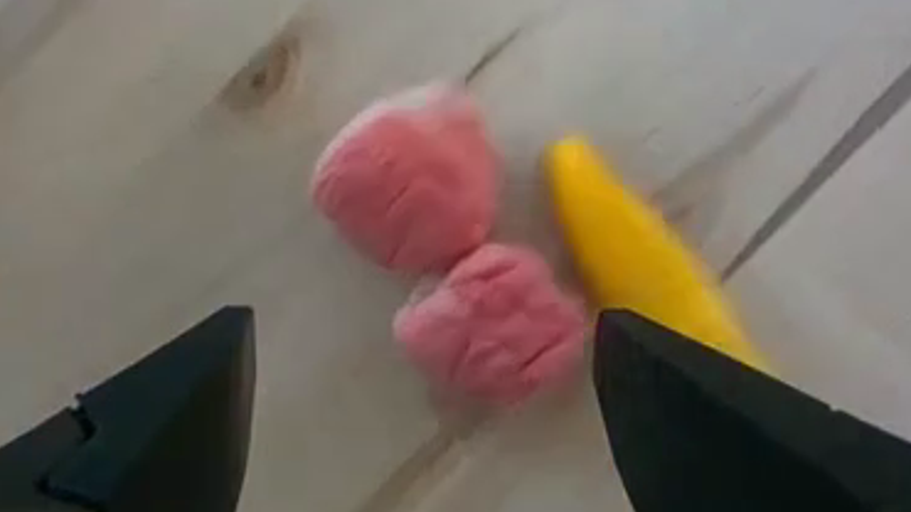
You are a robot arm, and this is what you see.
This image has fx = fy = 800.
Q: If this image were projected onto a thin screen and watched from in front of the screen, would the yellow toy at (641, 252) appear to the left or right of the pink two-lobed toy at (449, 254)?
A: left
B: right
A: B
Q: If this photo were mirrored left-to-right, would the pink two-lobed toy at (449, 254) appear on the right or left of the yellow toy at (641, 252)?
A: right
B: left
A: A
